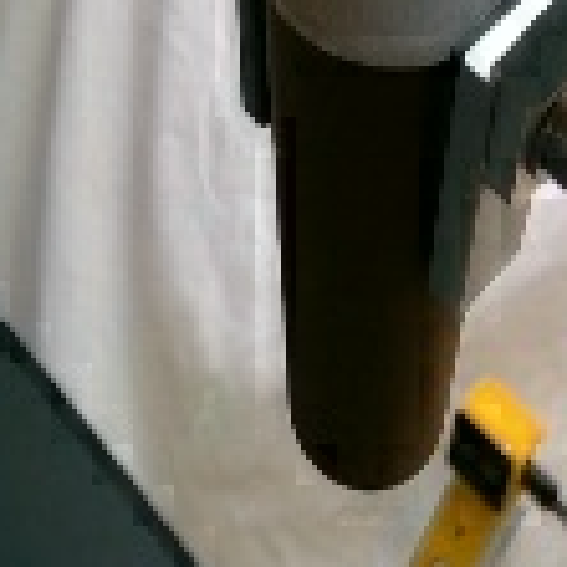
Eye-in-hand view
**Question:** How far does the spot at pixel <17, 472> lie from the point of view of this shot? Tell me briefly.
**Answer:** Seen from the camera, the spot at pixel <17, 472> lies at a depth of 537 mm.

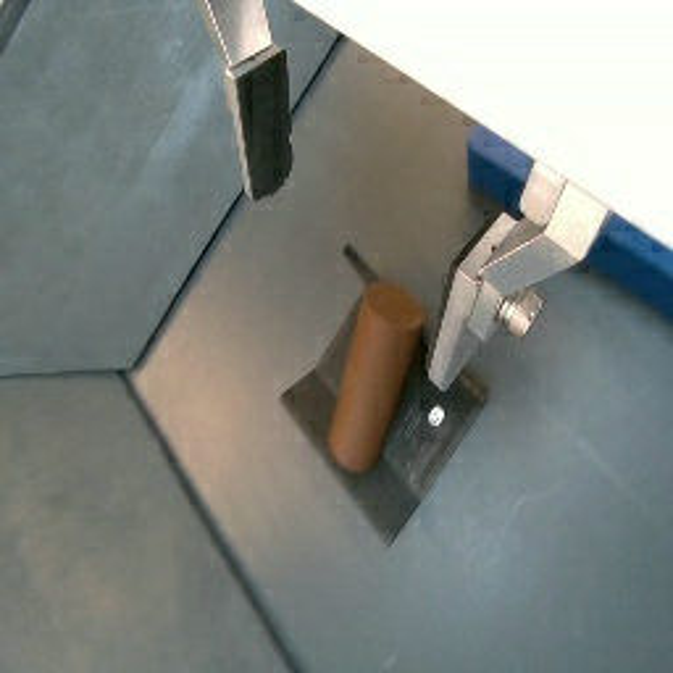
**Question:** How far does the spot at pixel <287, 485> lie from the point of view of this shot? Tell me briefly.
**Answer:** Seen from the camera, the spot at pixel <287, 485> lies at a depth of 359 mm.

